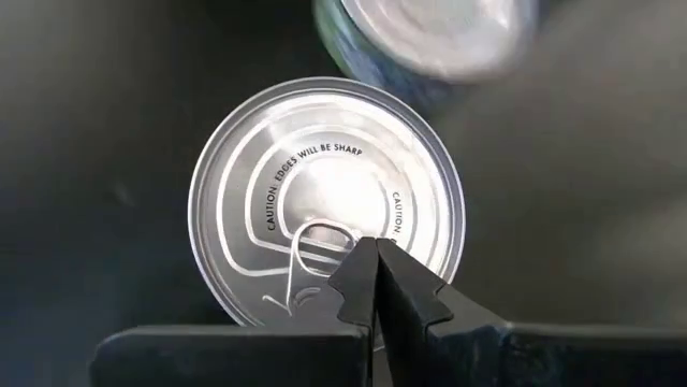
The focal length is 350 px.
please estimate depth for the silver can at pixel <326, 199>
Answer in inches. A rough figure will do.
Approximately 5 inches.
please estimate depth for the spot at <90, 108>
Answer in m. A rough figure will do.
Approximately 0.12 metres.
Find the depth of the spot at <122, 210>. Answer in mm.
Approximately 112 millimetres.
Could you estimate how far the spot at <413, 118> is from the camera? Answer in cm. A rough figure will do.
Approximately 12 centimetres.
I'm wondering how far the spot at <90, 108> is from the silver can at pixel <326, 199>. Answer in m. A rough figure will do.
Approximately 0.09 metres.
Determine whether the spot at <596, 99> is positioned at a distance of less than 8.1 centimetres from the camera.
No.
